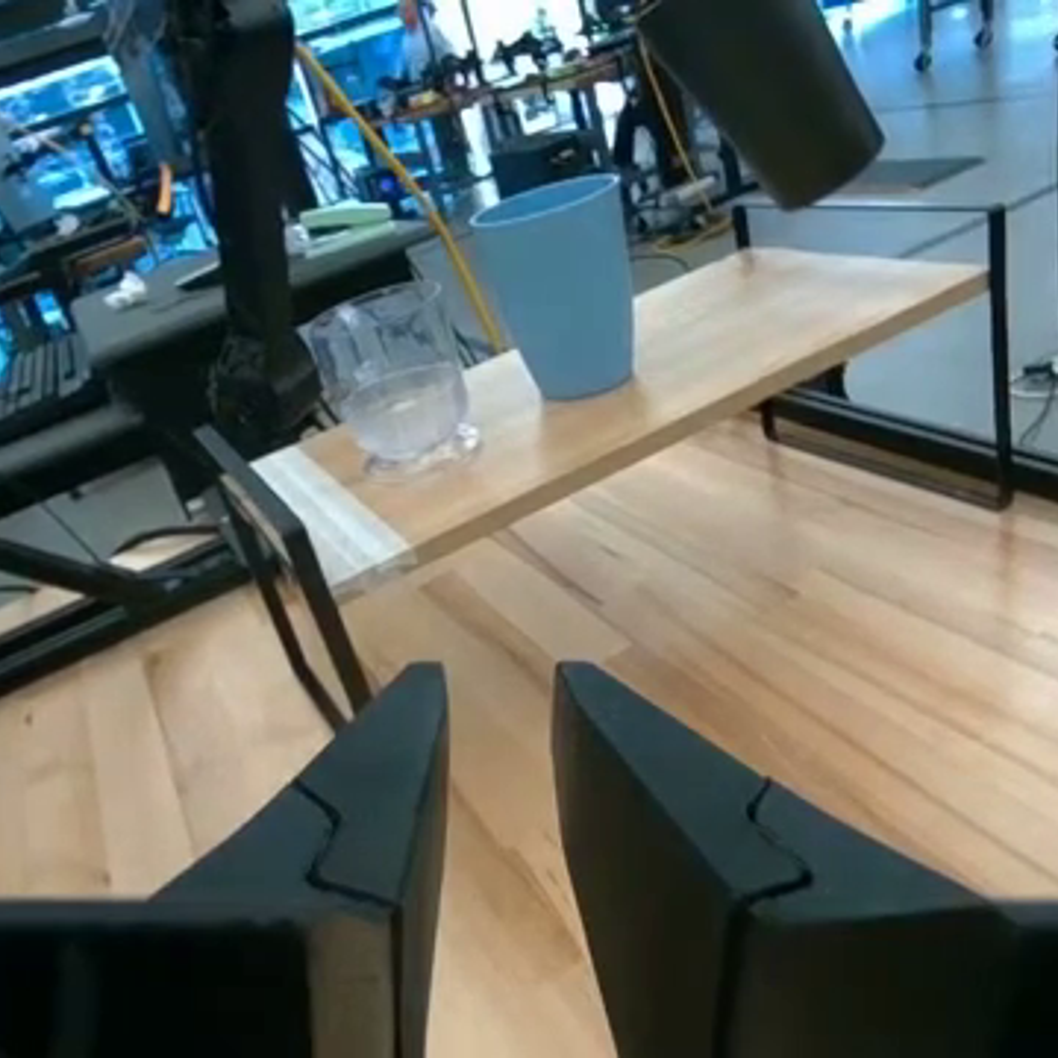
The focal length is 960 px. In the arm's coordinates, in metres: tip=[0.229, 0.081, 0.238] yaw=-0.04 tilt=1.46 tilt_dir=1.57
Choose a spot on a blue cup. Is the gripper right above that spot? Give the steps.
Blue cup: at (551, 236)
Going straight down, the gripper lands: below the picture
Gap right in the picture ≈ 0.044 m
Gap up in the picture ≈ 0.402 m
Picture right, in the arm's axes = (cos(yaw), sin(yaw)) = (cos(-0.04), sin(-0.04)) = (0.999, -0.040)
Picture up, in the arm's axes = (-sin(yaw), cos(yaw)) = (0.040, 0.999)
Move = gap right * picture right + gap up * picture up = 0.044 * (0.999, -0.040) + 0.402 * (0.040, 0.999) = (0.060, 0.400) m
Target = tip + move = (0.229, 0.081) + (0.060, 0.400) = (0.289, 0.481) m
Distance to move = sqrt(0.060^2 + 0.400^2) = 0.404 m
Lined up (within 0.02 m)? 0.404 >= 0.02, so no
